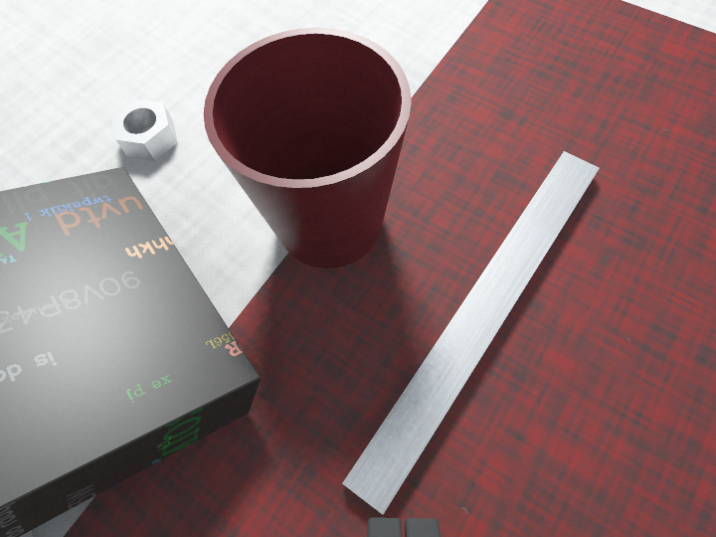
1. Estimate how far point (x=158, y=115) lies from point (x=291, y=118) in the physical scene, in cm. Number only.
8.4
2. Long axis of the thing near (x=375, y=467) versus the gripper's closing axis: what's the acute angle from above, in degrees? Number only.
55
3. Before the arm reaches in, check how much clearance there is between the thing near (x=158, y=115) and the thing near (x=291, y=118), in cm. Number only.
6.6
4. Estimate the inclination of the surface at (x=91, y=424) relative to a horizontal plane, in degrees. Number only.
25
